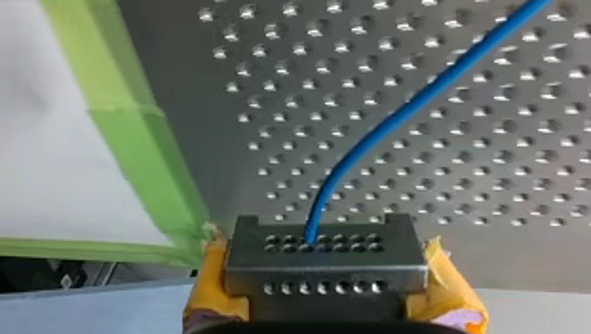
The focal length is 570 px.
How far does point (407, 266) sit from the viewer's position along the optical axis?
0.379ft

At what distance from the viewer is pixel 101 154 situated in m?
0.354

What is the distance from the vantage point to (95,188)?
1.249ft

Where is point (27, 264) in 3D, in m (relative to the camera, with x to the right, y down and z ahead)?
(-0.411, 0.151, 0.894)

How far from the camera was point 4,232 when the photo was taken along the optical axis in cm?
45.0

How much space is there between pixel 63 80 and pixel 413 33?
0.621 ft

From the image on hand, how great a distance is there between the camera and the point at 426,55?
0.845 feet

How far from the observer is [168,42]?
0.282 meters

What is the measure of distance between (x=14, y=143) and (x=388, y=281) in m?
0.321

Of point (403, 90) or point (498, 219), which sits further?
point (498, 219)

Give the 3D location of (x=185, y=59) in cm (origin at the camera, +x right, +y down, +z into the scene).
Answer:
(-5.5, -5.3, 28.8)

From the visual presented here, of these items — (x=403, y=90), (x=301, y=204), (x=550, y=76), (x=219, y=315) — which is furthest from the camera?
(x=301, y=204)

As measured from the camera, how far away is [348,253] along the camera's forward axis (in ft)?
0.392

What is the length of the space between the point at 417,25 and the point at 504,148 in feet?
0.268

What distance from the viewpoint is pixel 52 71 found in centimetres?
31.3

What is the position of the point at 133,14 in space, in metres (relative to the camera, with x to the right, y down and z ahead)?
(-0.076, -0.072, 0.275)

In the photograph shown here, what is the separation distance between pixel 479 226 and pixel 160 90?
0.640 ft

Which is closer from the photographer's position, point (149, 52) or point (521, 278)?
point (149, 52)

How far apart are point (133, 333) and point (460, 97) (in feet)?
1.071

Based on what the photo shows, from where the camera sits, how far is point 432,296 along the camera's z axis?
11.6 centimetres

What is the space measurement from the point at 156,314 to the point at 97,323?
1.89 inches

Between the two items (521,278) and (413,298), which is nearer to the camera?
(413,298)

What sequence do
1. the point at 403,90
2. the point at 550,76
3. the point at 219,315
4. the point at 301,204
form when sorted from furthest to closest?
the point at 301,204, the point at 403,90, the point at 550,76, the point at 219,315
